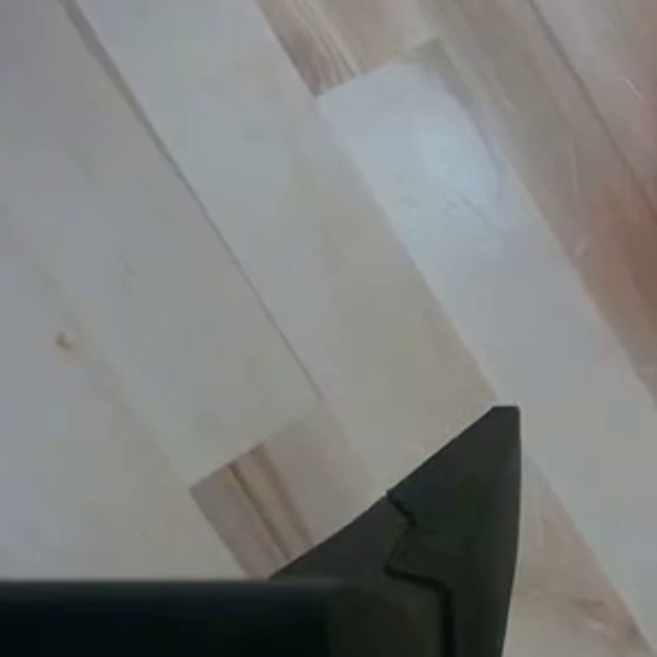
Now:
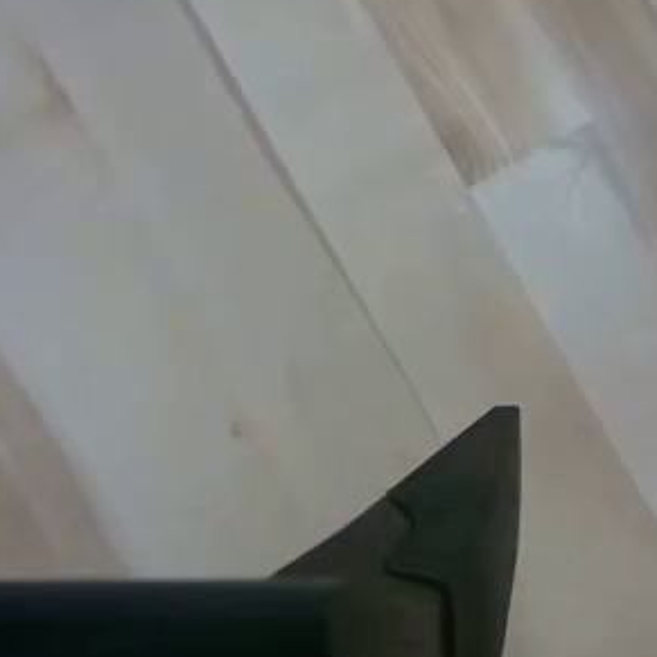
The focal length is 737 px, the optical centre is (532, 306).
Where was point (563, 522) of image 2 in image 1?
[418, 424]
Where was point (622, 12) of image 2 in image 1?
out of view
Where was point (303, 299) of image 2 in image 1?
[139, 203]
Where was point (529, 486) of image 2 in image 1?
[382, 390]
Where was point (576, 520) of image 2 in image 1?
[431, 422]
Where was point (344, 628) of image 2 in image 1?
on the gripper
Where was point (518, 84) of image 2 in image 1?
out of view
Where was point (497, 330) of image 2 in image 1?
[346, 236]
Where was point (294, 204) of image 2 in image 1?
[127, 106]
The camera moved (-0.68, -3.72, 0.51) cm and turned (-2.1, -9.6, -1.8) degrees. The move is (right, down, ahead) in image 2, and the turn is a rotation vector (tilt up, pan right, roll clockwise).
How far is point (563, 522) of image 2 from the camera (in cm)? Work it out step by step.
Match in image 1: (418, 424)
Lens distortion: small
Without the rotation = (418, 424) rotated by (2.1, 9.6, 1.8) degrees = (539, 393)
Disparity in y = 393 - 522 = -129 px
Pixels from centre = 393 - 306 = 87 px
Depth = (focal length * move down - pixels from centre * move ahead) / disparity = (737 * (-3.72) - 87 * 0.51) / (-129) = (-2741.64 - 44.37) / (-129) = -2786.01 / (-129) = 21.6 cm
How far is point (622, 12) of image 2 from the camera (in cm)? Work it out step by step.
Match in image 1: out of view, so can't triangulate
Estimated depth: about 22.5 cm
